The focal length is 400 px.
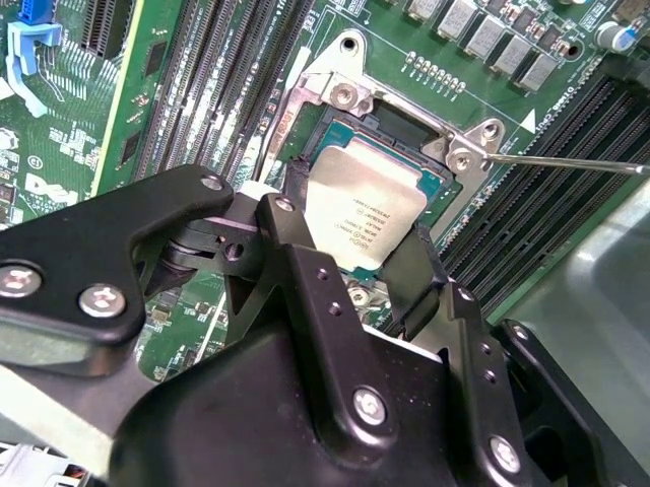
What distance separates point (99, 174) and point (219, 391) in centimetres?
8.3

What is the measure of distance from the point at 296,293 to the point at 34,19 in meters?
0.110

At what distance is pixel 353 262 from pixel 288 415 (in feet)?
0.324

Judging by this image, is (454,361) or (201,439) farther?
(454,361)

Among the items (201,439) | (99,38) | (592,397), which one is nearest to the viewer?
(201,439)

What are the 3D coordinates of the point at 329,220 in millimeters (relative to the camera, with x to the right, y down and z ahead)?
(2, -7, 148)

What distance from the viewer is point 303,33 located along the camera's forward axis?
12.1cm

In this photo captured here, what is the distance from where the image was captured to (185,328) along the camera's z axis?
0.192 m

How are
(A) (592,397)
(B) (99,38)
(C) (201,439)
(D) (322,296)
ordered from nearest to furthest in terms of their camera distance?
(C) (201,439)
(D) (322,296)
(B) (99,38)
(A) (592,397)

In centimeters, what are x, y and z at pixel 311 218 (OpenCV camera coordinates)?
(-0.5, -0.8, 14.8)

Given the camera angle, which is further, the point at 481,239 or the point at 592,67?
the point at 481,239

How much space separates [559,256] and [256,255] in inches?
5.01

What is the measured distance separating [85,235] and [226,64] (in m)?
0.077

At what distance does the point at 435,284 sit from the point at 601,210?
84 millimetres

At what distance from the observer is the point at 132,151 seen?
0.129m

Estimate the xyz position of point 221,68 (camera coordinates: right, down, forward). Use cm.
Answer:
(-3.2, -5.4, 12.6)

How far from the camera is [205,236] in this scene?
10.4 centimetres

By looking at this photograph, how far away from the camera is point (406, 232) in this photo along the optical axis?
15.1 cm

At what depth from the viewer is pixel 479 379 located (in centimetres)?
8.5

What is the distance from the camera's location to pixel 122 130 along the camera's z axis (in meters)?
0.113

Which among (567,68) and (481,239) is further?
(481,239)

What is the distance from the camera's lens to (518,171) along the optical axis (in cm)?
14.5

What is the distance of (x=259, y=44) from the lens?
0.123 metres
